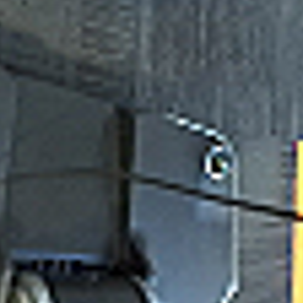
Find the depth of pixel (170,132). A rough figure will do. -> 82 centimetres.
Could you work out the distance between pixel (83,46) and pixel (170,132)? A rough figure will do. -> 35 centimetres.
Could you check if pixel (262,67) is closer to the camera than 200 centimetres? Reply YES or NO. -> YES.
